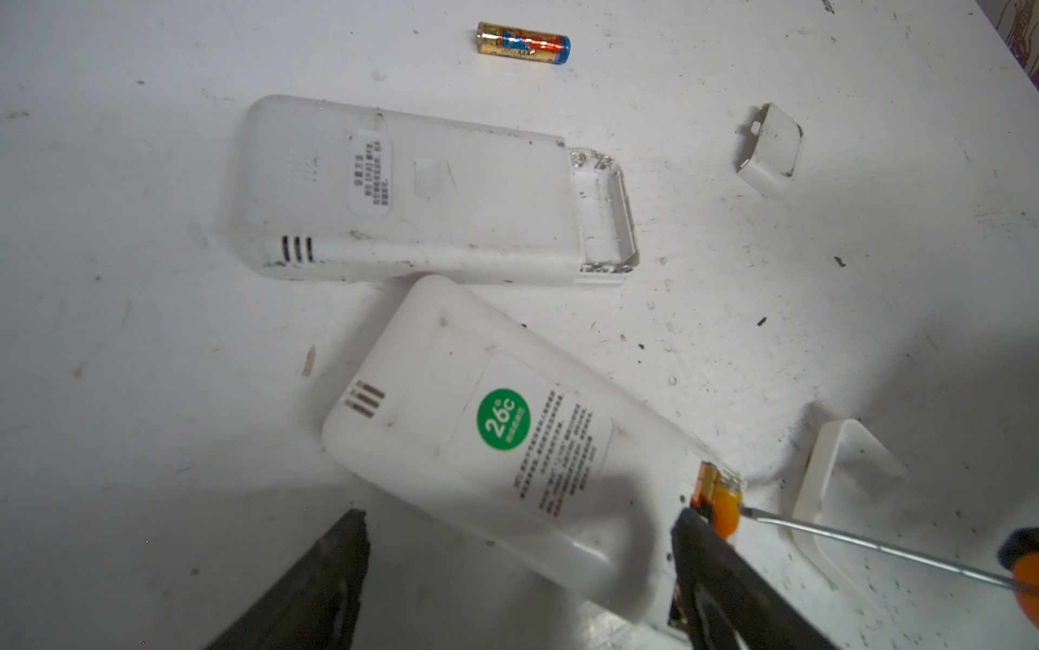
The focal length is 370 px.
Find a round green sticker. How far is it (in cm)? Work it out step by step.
Pixel: (503, 416)
Edge pixels: (477, 419), (530, 419)
Span in the image = 530 − 477 = 53 px
Actual span ≈ 1.5 cm
Distance = focal length × actual span ÷ span in the image = 370 × 1.5 ÷ 53 = 10.5 cm
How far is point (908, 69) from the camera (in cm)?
29.0
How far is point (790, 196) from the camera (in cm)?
19.4
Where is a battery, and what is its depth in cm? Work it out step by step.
Pixel: (506, 41)
Edge pixels: (476, 36), (569, 52)
Span in the image = √((569 − 476)² + (52 − 36)²) = 94 px
Actual span ≈ 4.2 cm
Distance = focal length × actual span ÷ span in the image = 370 × 4.2 ÷ 94 = 16.5 cm
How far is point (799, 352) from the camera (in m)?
0.162
